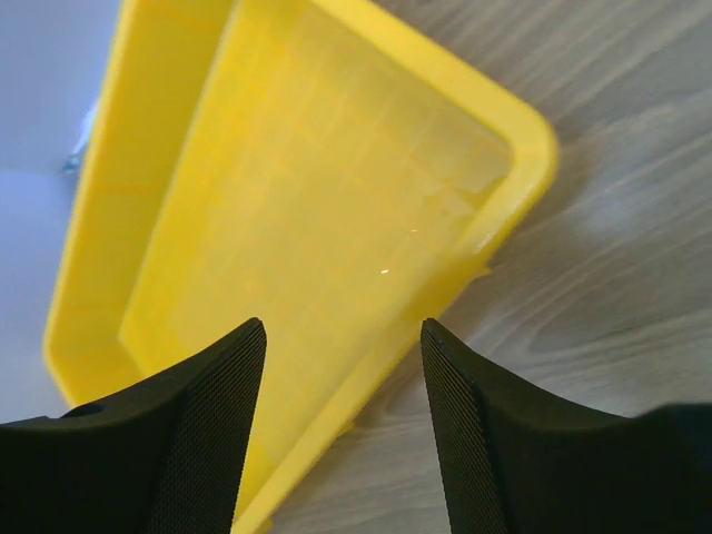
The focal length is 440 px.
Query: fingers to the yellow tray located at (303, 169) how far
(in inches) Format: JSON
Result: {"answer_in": 5.6}
